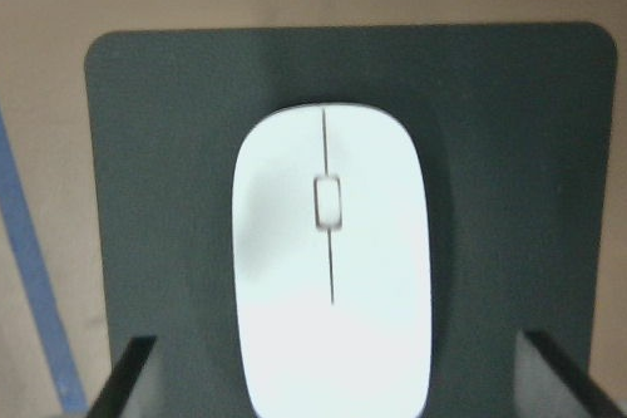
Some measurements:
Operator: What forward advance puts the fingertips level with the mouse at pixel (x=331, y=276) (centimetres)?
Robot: 1.8 centimetres
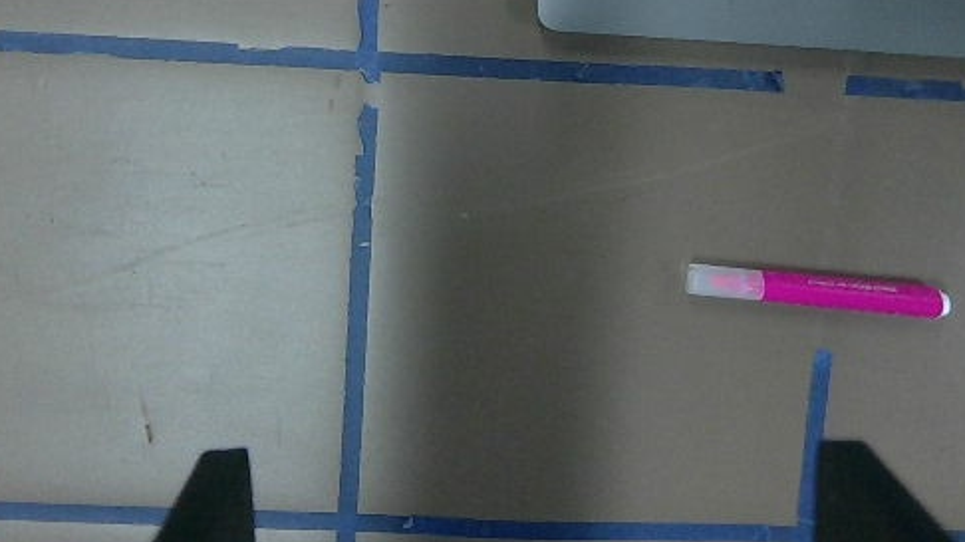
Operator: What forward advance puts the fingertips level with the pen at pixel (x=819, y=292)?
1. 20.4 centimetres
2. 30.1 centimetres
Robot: 2.
